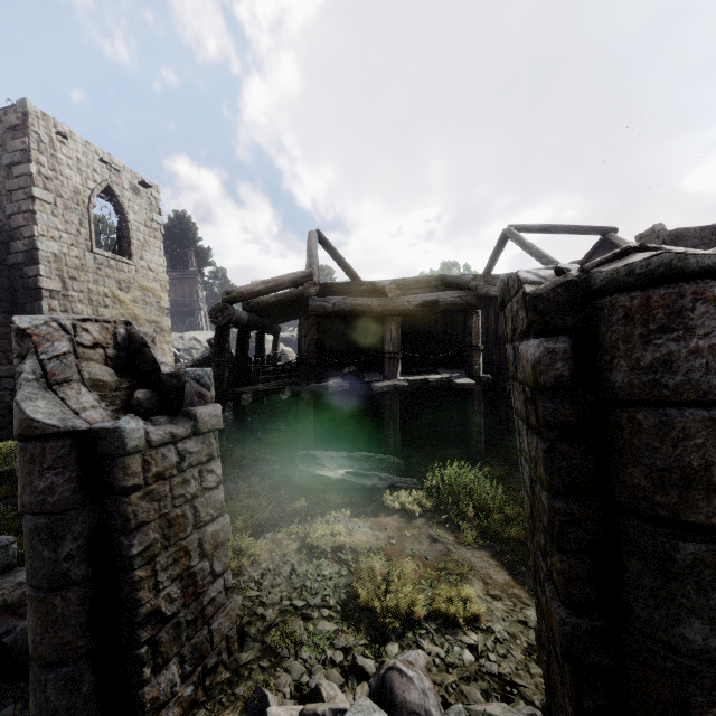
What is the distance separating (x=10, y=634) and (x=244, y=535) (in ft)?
9.23

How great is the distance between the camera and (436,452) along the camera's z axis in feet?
35.5

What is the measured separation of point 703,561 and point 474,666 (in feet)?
11.6

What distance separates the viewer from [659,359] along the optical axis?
1.81m

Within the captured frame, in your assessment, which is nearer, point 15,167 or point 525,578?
point 525,578

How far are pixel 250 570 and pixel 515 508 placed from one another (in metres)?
5.47

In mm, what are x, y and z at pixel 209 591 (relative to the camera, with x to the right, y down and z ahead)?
(-1630, 2564, 3936)

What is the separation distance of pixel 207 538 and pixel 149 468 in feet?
3.79

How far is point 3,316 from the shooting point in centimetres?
1171

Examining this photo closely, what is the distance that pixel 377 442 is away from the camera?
1156 centimetres

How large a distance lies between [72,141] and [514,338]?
699 inches

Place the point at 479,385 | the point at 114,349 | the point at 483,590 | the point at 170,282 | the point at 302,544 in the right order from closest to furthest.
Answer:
the point at 114,349
the point at 483,590
the point at 302,544
the point at 479,385
the point at 170,282

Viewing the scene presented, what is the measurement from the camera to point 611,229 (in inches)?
666

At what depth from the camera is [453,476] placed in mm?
8141

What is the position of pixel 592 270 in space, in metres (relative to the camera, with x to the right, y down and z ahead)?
(1.39, -0.52, 2.12)

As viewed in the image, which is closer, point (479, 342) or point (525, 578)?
point (525, 578)

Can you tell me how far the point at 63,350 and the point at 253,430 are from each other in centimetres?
912

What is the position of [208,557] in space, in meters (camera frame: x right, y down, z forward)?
(-1.66, 2.22, 3.97)

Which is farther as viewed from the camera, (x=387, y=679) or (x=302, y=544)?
(x=302, y=544)

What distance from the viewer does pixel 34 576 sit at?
2982 millimetres

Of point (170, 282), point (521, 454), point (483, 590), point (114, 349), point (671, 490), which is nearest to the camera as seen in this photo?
point (671, 490)

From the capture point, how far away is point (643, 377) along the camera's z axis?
1855 millimetres

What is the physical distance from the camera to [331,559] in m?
5.91
